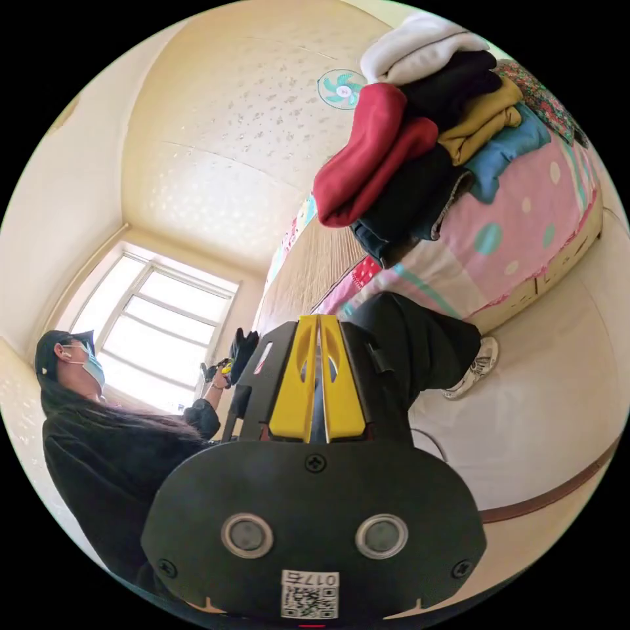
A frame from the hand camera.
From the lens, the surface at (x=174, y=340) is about 1.80m away.
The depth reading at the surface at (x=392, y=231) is 0.27m.
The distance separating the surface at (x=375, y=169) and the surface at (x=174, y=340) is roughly 2.40m.
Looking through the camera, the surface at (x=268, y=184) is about 1.57m away.
